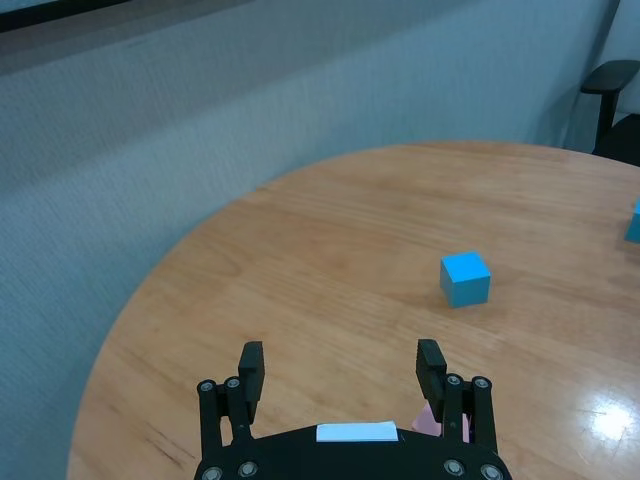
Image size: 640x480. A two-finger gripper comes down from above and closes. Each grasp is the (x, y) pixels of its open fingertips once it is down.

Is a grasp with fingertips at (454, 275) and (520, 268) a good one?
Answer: No

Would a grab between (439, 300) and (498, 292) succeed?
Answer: Yes

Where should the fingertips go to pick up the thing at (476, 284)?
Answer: [[432, 292], [494, 280]]

